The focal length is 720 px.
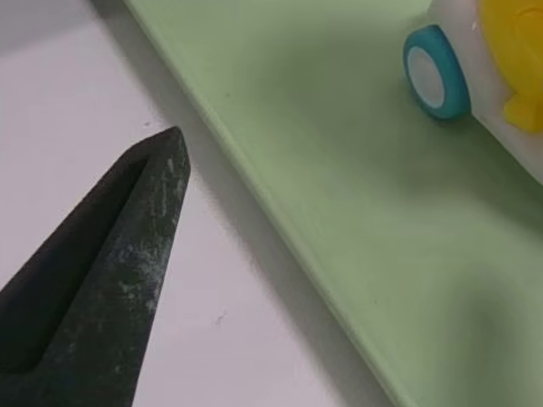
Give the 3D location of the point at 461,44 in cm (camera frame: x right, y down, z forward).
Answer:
(4.7, -3.9, 17.1)

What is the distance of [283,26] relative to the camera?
218 mm

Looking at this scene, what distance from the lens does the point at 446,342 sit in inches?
6.43

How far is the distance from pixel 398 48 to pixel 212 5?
59mm

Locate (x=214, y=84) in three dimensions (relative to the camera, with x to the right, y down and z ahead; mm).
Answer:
(-15, -34, 208)

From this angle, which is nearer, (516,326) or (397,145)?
(516,326)

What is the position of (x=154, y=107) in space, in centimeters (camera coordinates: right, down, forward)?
(-3.2, -2.7, 20.9)

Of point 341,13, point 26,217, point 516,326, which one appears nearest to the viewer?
point 516,326

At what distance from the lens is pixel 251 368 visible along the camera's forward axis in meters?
0.17

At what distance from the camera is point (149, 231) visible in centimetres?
10.9

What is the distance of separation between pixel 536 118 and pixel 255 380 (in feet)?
0.29

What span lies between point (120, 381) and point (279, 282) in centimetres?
8.3

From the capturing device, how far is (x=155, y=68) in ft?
0.71

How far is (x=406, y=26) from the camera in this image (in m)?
0.22

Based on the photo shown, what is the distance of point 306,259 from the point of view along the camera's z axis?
167 millimetres

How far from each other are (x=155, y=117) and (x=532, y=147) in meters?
0.10

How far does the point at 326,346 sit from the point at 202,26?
106mm

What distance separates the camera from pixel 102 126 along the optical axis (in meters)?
0.21

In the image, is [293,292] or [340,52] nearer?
[293,292]

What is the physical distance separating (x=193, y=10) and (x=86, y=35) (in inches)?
1.27

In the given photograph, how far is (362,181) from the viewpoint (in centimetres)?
18.8

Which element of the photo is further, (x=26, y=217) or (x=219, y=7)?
(x=219, y=7)

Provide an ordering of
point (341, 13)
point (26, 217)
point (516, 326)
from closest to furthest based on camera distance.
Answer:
point (516, 326) < point (26, 217) < point (341, 13)
